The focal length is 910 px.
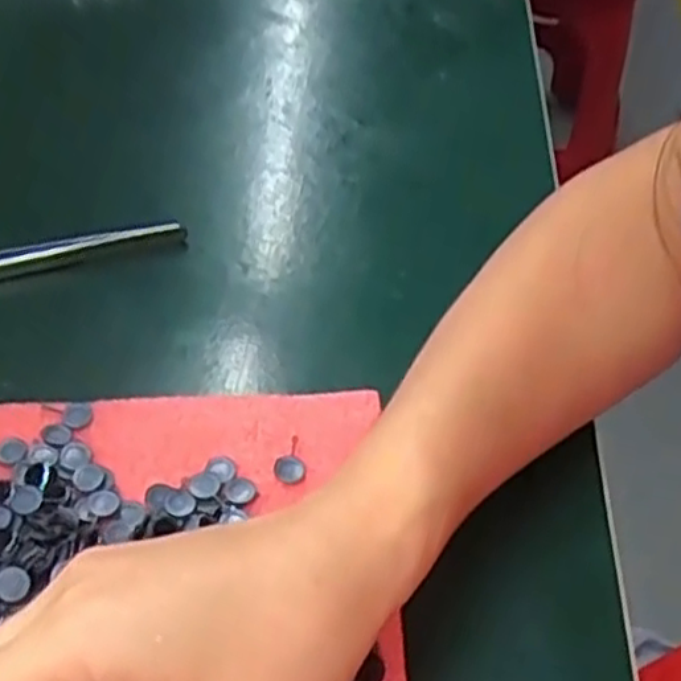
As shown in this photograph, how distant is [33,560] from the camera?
0.289 metres

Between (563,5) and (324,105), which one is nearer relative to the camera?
(324,105)

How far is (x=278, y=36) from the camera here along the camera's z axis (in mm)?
488

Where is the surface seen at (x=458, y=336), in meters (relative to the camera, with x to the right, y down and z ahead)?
(0.038, -0.001, 0.297)

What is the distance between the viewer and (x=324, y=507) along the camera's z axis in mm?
243

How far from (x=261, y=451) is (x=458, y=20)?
0.991 ft

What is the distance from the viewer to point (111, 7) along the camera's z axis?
0.523m

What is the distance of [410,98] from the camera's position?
47.2 cm

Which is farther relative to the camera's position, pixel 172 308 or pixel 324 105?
pixel 324 105

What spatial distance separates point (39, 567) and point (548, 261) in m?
0.195

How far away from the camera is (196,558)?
0.749ft

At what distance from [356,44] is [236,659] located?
372 mm

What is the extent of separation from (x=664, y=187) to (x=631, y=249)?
0.120 feet

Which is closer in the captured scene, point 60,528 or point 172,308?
point 60,528

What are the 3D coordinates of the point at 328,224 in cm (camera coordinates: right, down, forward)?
(-0.5, -5.2, 41.4)

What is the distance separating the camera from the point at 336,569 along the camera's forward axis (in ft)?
0.742

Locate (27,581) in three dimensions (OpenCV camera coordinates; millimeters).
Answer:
(-100, 77, 283)

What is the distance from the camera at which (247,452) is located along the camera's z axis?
0.326m

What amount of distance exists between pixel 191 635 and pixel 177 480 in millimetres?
115

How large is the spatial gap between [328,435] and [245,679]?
0.132 meters

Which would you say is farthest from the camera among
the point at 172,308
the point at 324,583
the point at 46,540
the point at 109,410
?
the point at 172,308

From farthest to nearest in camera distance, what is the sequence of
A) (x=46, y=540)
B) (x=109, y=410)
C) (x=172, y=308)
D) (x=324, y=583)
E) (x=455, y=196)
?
(x=455, y=196) > (x=172, y=308) > (x=109, y=410) > (x=46, y=540) > (x=324, y=583)

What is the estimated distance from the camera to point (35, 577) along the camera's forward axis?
0.937 ft
